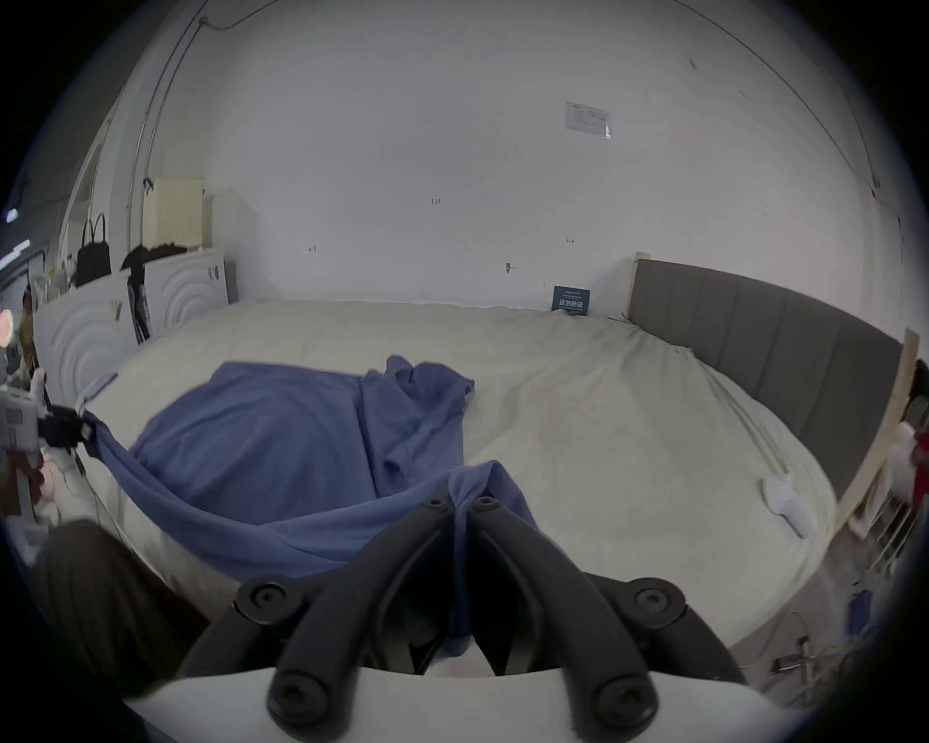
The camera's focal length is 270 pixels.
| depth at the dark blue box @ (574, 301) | 1206 mm |
